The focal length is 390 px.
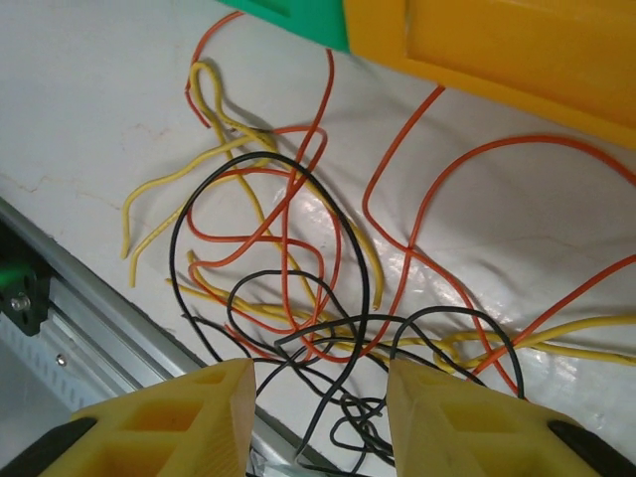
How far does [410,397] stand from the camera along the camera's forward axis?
73 mm

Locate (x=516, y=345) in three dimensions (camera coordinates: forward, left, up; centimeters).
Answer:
(12.9, -6.6, -3.5)

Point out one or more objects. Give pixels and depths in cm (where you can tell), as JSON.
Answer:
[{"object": "cables", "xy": [299, 248]}, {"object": "metal rail", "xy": [89, 318], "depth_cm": 26.0}]

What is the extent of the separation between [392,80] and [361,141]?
0.02 metres

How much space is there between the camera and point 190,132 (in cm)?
17.3

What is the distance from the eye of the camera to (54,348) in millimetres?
291

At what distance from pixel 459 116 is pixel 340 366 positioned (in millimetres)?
110

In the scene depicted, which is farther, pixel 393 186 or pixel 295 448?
pixel 295 448

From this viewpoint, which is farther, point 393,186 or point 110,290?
point 110,290

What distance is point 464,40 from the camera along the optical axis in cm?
7.8

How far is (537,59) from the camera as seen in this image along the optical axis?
7.4 centimetres

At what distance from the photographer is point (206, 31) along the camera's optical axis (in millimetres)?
156

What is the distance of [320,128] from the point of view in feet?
0.47

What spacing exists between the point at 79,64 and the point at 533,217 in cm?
21.7

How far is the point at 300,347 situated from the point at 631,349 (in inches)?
4.70

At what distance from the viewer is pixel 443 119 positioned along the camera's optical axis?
0.403 feet

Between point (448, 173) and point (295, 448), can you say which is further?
point (295, 448)

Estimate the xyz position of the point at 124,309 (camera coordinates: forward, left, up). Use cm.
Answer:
(23.7, 11.7, -4.3)
